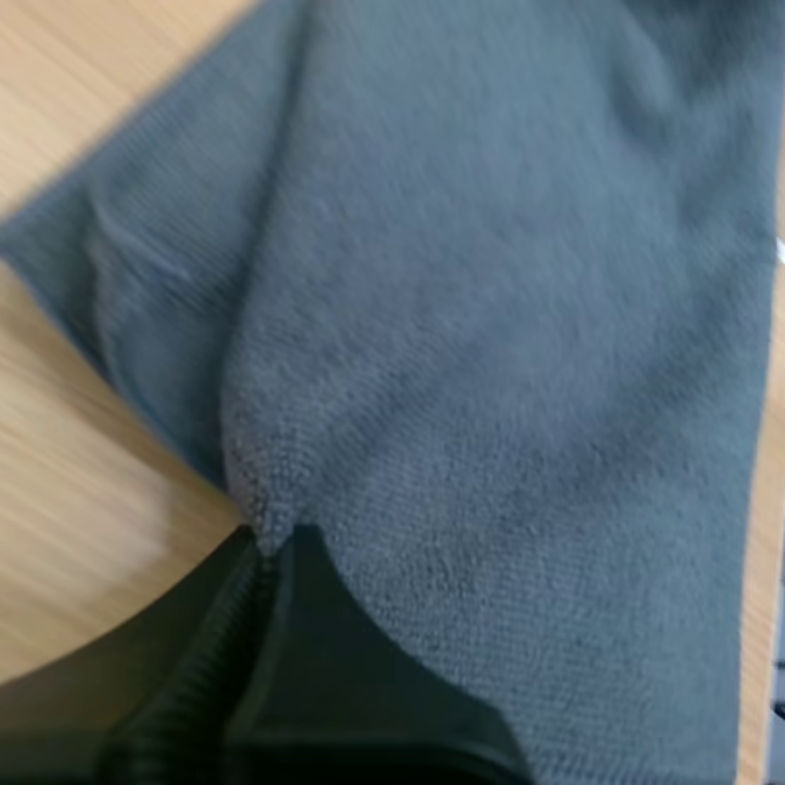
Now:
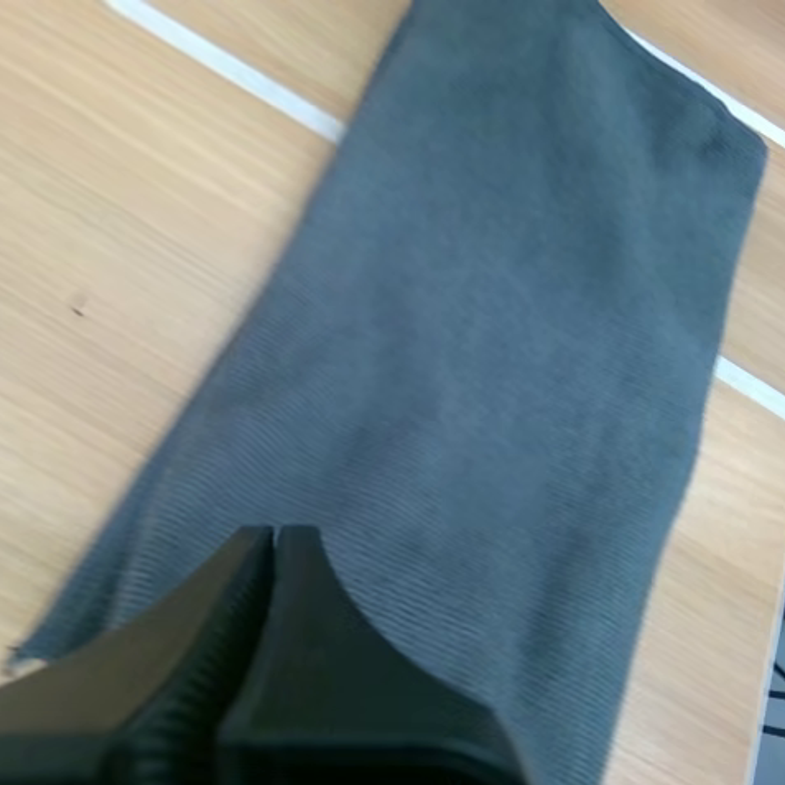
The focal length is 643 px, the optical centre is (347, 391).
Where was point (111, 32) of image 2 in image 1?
out of view
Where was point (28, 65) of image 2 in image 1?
out of view
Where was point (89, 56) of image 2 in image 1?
out of view
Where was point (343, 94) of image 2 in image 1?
out of view
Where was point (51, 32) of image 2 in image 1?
out of view
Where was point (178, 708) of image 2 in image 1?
on the gripper
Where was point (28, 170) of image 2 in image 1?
out of view
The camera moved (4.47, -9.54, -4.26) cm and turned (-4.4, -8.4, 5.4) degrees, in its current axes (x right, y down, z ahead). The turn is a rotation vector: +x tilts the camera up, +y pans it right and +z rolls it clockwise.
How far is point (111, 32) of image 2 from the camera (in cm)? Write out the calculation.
Same point in image 1: out of view, so can't triangulate
Estimated depth ~ 26.3 cm
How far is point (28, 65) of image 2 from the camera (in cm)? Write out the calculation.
Same point in image 1: out of view, so can't triangulate
Estimated depth ~ 24.8 cm
